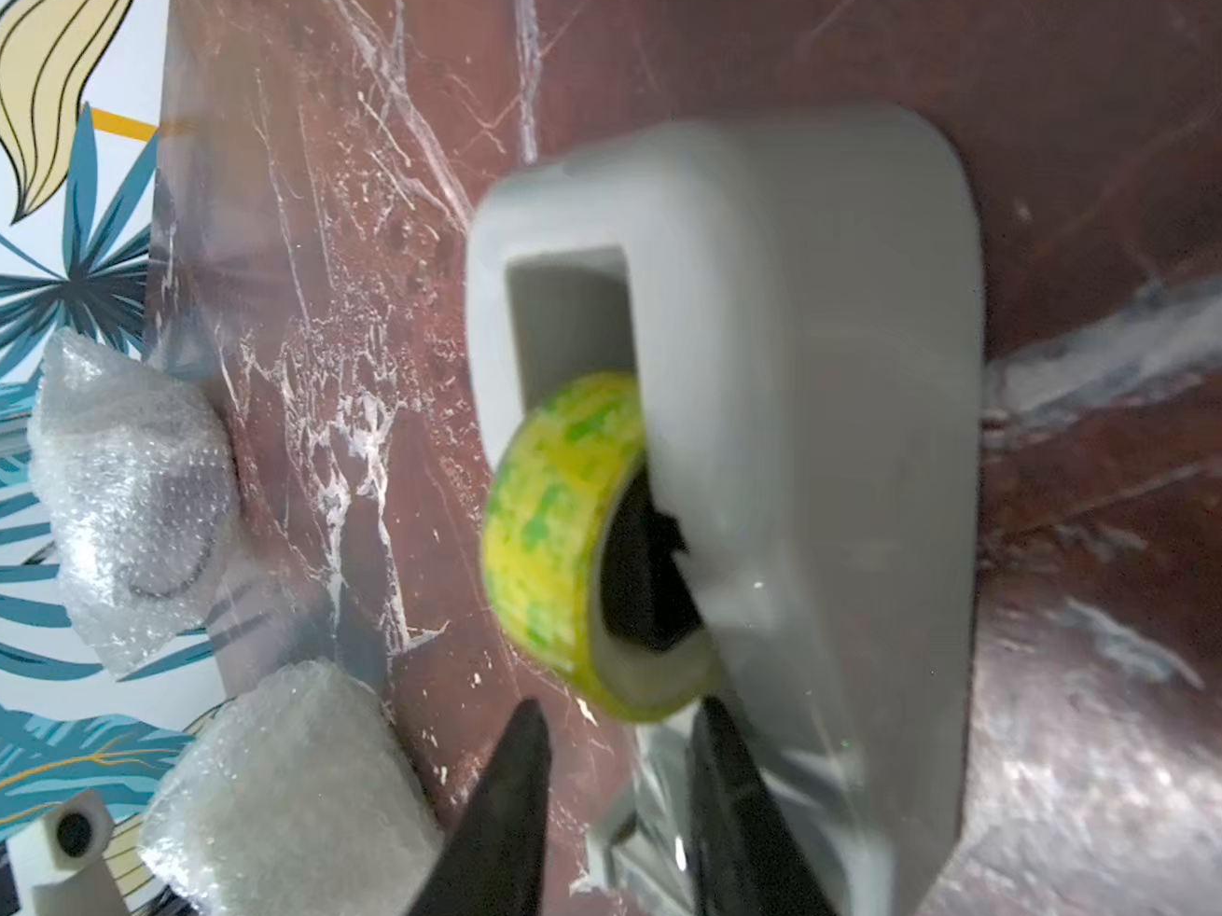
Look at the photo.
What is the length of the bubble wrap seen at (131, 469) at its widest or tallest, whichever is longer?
I'd say 195 millimeters.

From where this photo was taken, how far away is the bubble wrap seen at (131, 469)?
Maybe 381 millimeters.

